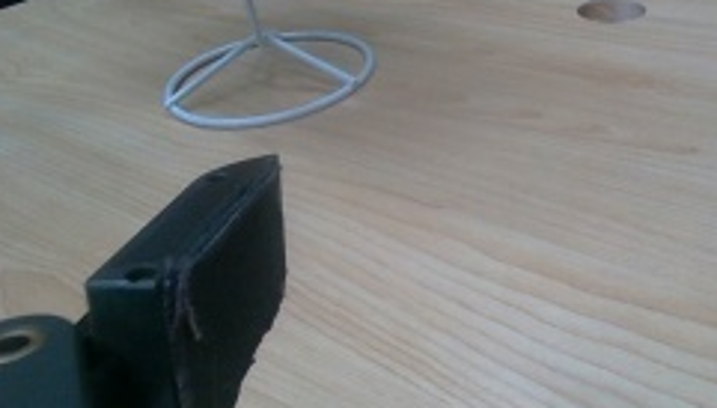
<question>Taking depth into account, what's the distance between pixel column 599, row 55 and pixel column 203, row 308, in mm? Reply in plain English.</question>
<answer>The direct distance between pixel column 599, row 55 and pixel column 203, row 308 works out to 378 mm.</answer>
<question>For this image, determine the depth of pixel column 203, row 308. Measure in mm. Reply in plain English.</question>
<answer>Pixel column 203, row 308 has a depth from the camera of 74 mm.</answer>
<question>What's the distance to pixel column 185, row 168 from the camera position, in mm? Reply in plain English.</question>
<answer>From the viewpoint of this photo, pixel column 185, row 168 is 361 mm away.</answer>
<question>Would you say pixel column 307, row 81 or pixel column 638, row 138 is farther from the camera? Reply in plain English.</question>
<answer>When pixel column 307, row 81 and pixel column 638, row 138 are compared by camera distance, the farther is pixel column 307, row 81.</answer>
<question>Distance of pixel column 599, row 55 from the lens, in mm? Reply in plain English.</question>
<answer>From the lens, pixel column 599, row 55 is about 394 mm away.</answer>
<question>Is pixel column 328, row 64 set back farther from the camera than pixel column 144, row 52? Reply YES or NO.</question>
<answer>NO</answer>
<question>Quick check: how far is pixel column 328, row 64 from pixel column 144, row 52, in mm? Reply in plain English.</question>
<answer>The vector from pixel column 328, row 64 to pixel column 144, row 52 has a length of 161 mm.</answer>
